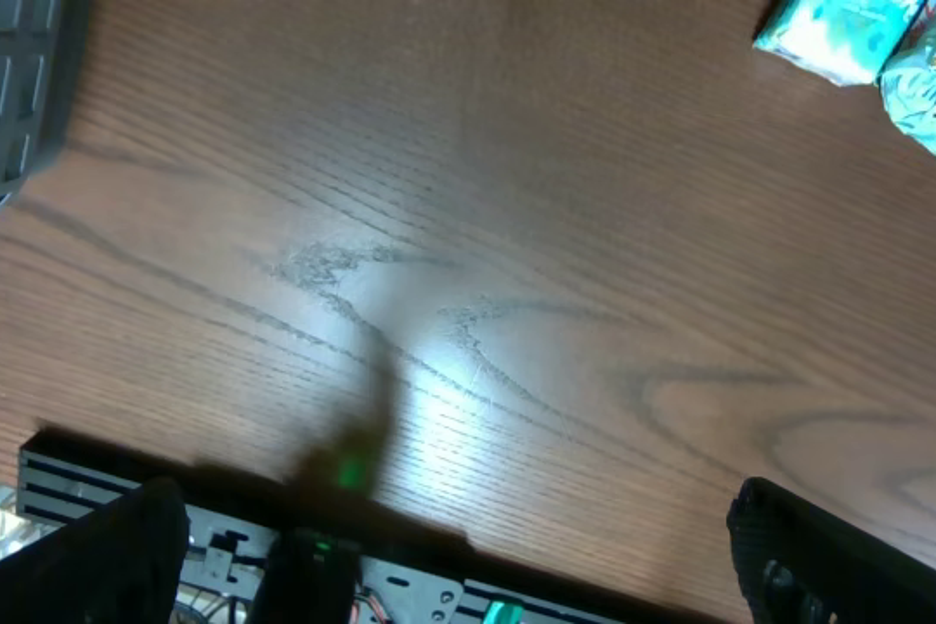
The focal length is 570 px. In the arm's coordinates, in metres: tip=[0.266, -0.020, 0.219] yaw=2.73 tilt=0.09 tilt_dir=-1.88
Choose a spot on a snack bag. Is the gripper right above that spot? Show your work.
Snack bag: pixel (836, 35)
Spot straight below the gripper: (456, 223)
Error right in the picture ≈ 0.165 m
Error up in the picture ≈ 0.093 m
Picture right, in the arm's axes = (cos(yaw), sin(yaw)) = (cos(2.73), sin(2.73)) = (-0.916, 0.400)
Picture up, in the arm's axes = (-sin(yaw), cos(yaw)) = (-0.400, -0.916)
Move = error right × picture right + error up × picture up = 0.165 × (-0.916, 0.400) + 0.093 × (-0.400, -0.916) = (-0.188, -0.019) m
New position = tip + move = (0.266, -0.020) + (-0.188, -0.019) = (0.078, -0.039) m
Length of the move = √((-0.188)² + (-0.019)²) = 0.189 m
Lined up (within 0.02 m)? 0.189 ≥ 0.02, so no
